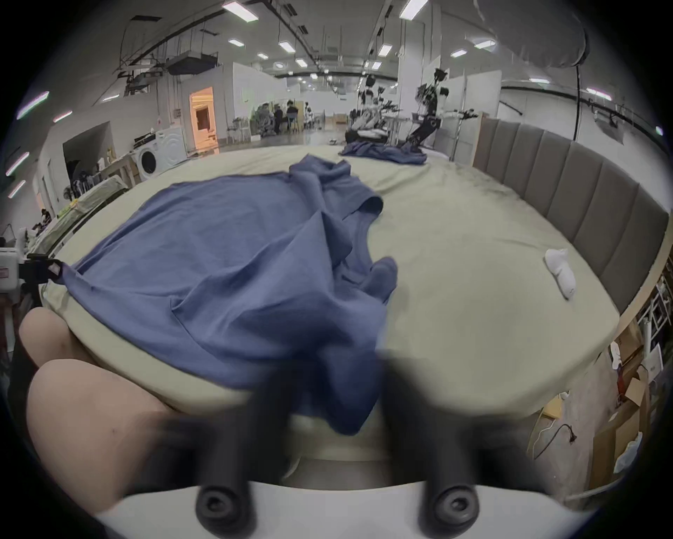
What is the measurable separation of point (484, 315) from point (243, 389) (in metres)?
0.229

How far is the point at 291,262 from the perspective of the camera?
0.427 feet

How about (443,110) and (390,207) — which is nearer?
(390,207)

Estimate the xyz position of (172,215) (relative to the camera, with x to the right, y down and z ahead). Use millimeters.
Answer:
(-336, -111, 308)

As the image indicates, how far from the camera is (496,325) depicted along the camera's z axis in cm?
16.1

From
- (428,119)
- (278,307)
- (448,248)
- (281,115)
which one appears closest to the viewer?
(278,307)

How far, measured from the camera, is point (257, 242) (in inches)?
9.53

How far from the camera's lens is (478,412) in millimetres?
102

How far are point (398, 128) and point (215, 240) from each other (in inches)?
175.15

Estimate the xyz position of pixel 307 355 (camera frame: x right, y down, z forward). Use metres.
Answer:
(-0.017, 0.050, 0.109)

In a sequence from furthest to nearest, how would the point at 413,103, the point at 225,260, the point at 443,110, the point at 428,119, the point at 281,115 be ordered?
the point at 281,115 > the point at 413,103 > the point at 428,119 > the point at 443,110 > the point at 225,260

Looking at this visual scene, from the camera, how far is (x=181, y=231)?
10.41 inches

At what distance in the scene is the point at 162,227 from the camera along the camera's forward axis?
10.85 inches

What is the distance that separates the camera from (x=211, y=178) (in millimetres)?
494

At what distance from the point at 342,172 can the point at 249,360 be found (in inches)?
17.10

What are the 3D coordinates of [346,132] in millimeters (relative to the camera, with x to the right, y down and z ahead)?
(204, -2768, 3423)

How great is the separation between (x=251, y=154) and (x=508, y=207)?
1051 millimetres

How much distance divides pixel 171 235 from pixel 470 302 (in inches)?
17.09

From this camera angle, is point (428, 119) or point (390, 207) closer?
point (390, 207)

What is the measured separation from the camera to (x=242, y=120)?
4.882m

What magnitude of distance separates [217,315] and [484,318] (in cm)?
25.9

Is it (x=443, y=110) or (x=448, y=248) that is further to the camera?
(x=443, y=110)

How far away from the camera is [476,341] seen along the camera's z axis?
0.149m
